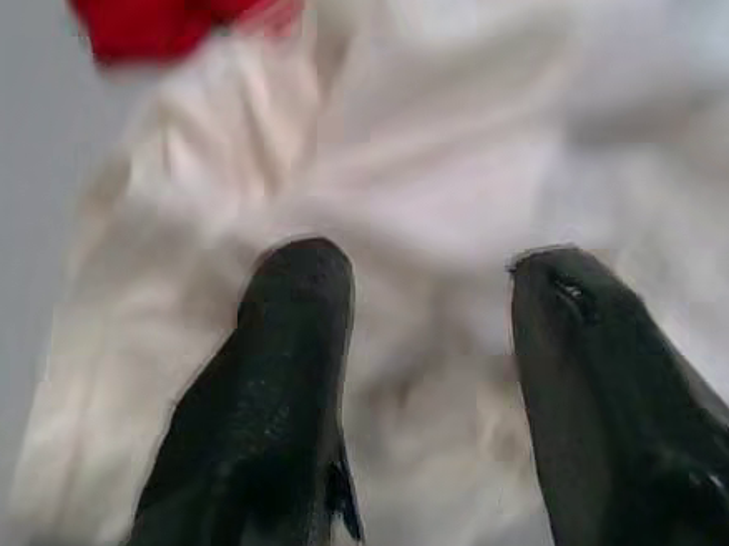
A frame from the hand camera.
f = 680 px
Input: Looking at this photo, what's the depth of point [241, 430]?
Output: 0.062 meters, roughly.
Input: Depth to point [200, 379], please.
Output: Close to 0.070 meters.
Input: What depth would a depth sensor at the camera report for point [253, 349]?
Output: 0.070 meters from the camera.
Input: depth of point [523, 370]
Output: 0.095 meters from the camera.
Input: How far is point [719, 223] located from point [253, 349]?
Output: About 0.146 meters apart.
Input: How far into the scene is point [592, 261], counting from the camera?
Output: Its depth is about 0.089 meters.
